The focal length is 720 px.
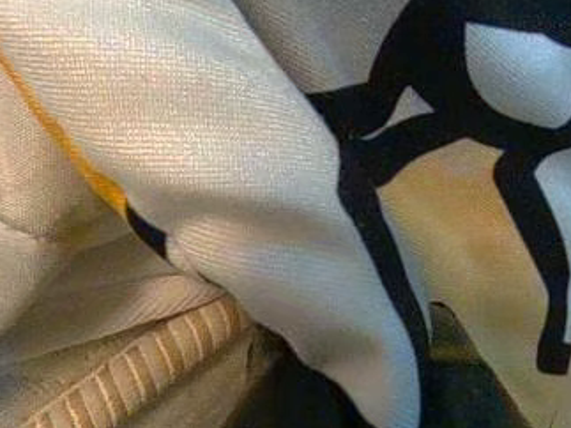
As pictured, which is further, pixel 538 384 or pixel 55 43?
pixel 538 384

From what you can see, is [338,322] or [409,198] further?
[409,198]

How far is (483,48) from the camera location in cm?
8.1

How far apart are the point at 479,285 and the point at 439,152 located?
21 mm

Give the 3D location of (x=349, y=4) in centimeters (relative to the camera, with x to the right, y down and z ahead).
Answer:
(0.7, -2.1, 7.5)

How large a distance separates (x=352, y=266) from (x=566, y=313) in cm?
5.6

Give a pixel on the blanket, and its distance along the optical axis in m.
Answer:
(317, 197), 0.063 m

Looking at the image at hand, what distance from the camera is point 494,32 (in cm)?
8.0

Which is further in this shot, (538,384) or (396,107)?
(538,384)

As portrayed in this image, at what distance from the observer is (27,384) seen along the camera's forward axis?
101mm

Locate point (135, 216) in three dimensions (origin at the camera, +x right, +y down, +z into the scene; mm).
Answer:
(-14, 0, 69)

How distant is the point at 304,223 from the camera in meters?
0.06

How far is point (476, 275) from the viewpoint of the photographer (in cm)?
9.9

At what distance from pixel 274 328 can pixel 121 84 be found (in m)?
0.03

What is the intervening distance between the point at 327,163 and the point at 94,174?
0.89 inches

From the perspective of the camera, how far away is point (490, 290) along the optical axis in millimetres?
100

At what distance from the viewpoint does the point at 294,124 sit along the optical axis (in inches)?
2.52

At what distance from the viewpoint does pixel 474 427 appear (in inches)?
2.44
